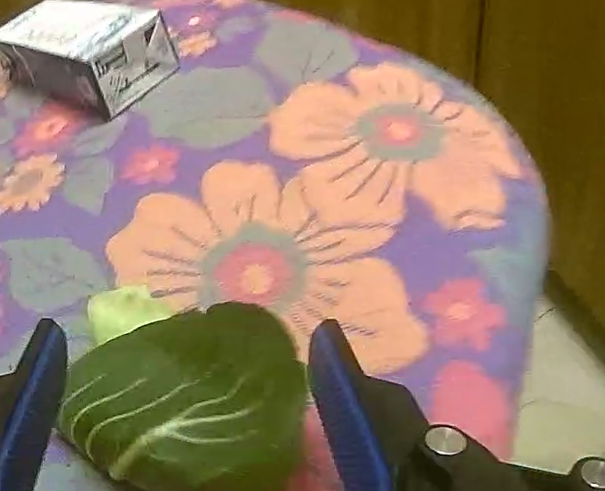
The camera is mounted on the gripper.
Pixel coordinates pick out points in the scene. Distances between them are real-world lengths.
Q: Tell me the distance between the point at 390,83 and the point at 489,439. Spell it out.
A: seventeen centimetres
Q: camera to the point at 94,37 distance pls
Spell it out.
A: twenty-six centimetres
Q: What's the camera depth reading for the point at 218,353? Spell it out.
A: thirteen centimetres
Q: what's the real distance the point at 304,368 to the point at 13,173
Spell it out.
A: twenty-one centimetres
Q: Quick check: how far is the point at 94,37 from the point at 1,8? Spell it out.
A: twenty-eight centimetres
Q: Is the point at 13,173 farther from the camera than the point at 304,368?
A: yes
